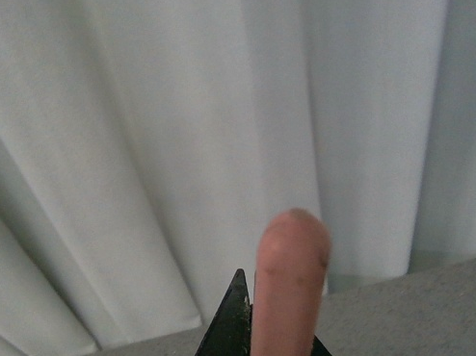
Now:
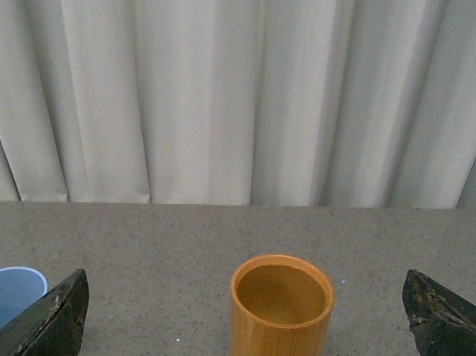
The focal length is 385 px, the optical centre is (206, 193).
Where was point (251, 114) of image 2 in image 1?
[317, 197]
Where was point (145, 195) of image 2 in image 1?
[195, 318]
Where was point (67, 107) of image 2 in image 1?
[63, 257]
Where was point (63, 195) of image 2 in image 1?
[90, 346]
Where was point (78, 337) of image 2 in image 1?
on the gripper
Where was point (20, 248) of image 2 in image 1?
out of view
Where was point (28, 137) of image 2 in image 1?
[23, 311]
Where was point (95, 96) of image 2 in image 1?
[101, 248]
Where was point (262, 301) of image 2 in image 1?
out of view
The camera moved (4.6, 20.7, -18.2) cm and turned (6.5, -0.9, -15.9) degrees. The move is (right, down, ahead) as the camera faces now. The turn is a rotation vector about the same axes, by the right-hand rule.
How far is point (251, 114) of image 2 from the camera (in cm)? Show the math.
Same point in image 1: (317, 197)
Lens distortion: small
Without the rotation = (317, 197) rotated by (-6.5, 0.9, 15.9) degrees = (313, 272)
Disparity in y = 272 - 114 = 158 px
Pixels from centre = 272 - 193 = 79 px
Depth = (focal length * move down - pixels from centre * move ahead) / disparity = (385 * 20.7 - 79 * (-18.2)) / 158 = (7969.5 - (-1437.8)) / 158 = 9407.3 / 158 = 59.5 cm
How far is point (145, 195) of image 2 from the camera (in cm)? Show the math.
Same point in image 1: (195, 318)
Lens distortion: small
Without the rotation = (195, 318) rotated by (-6.5, 0.9, 15.9) degrees = (159, 360)
Disparity in y = 360 - 195 = 165 px
Pixels from centre = 360 - 193 = 167 px
Depth = (focal length * move down - pixels from centre * move ahead) / disparity = (385 * 20.7 - 167 * (-18.2)) / 165 = (7969.5 - (-3039.4)) / 165 = 11008.9 / 165 = 66.7 cm
